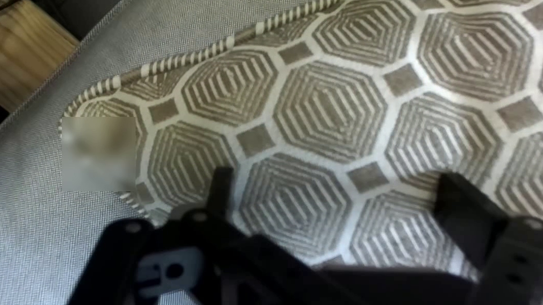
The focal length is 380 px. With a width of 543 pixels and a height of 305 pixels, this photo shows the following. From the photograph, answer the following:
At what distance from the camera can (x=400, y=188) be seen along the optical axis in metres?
0.159

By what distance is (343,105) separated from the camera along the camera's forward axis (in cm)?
16.4

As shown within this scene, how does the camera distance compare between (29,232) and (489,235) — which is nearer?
(489,235)

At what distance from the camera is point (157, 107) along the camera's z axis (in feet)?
0.582

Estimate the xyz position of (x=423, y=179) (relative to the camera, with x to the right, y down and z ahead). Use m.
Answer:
(0.062, 0.011, 0.158)

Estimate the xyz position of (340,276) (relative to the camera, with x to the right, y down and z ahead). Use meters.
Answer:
(0.017, 0.031, 0.094)

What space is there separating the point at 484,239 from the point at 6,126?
0.286m

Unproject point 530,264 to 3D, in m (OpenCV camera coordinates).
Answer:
(0.061, 0.026, 0.092)

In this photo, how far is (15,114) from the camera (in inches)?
10.06

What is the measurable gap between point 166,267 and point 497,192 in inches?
5.08

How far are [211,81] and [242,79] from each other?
1.6 centimetres

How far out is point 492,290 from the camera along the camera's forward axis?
8.1 centimetres

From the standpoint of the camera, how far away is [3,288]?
0.240 m

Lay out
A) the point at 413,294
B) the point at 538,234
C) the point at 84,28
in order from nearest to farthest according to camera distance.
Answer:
the point at 413,294
the point at 538,234
the point at 84,28

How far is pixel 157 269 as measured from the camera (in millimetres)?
112

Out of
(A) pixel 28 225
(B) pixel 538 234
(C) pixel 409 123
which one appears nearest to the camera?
(B) pixel 538 234

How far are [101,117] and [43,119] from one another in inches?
3.60

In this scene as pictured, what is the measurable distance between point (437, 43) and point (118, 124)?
15.0 centimetres

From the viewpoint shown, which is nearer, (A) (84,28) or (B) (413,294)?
(B) (413,294)

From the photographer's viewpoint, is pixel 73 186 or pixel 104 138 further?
pixel 73 186

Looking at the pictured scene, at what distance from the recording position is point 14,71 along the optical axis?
1.563 ft

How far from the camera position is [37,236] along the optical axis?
9.53 inches

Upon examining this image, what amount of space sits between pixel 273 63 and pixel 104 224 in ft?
0.529
